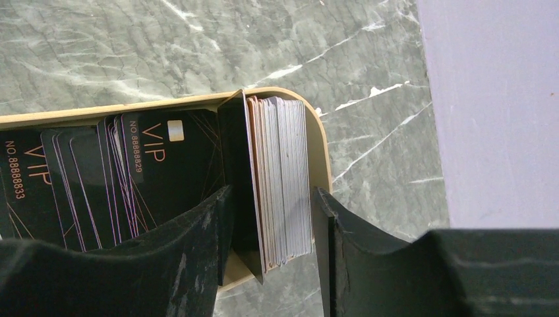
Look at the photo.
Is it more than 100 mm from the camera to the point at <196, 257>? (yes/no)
no
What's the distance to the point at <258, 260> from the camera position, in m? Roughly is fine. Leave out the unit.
0.15
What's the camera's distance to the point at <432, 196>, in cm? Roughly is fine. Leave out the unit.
33
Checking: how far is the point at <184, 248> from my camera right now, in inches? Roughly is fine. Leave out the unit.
3
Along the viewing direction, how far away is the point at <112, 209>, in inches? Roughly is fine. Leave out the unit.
6
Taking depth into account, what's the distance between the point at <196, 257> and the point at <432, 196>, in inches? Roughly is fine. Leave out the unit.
12
